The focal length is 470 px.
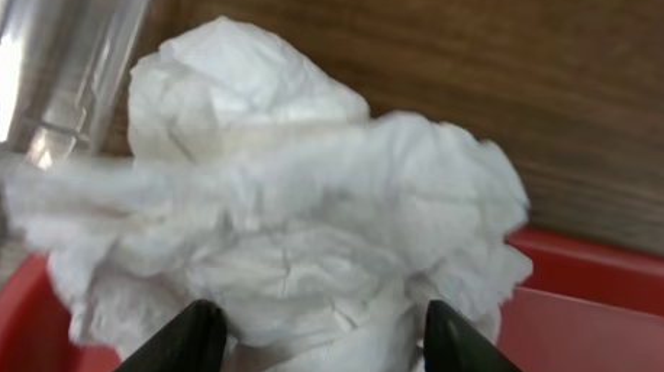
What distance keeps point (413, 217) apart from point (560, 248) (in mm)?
40

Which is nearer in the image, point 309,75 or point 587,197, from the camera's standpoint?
point 309,75

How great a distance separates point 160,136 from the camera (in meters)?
0.090

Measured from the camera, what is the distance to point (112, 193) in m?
0.087

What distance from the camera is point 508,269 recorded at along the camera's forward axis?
0.097 m

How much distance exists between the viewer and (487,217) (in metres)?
0.095

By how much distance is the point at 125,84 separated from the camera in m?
0.105

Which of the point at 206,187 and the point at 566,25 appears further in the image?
the point at 566,25

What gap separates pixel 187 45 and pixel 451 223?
63 mm

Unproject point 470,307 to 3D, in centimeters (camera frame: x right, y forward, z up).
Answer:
(2.7, 9.4, -2.4)

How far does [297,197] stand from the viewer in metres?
0.088

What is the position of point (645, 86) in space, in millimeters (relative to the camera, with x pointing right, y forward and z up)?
(85, 126, 27)

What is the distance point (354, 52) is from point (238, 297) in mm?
64

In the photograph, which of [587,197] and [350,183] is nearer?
[350,183]

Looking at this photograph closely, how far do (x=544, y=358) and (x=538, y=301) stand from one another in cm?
1.4

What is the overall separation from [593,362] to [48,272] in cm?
12.7

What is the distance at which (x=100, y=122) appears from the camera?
0.104 metres

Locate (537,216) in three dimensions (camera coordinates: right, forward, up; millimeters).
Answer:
(52, 121, -8)

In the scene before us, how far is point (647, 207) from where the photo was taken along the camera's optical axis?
0.413 ft

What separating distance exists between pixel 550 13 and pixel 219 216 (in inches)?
3.92

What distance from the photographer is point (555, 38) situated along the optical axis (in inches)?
4.80
